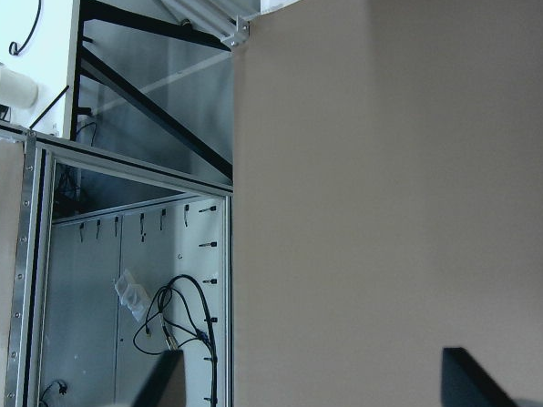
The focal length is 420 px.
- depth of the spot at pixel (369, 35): 47 cm
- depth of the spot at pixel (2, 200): 90 cm
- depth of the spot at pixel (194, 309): 139 cm
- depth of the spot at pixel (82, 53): 103 cm
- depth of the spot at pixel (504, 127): 39 cm
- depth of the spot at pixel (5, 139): 91 cm
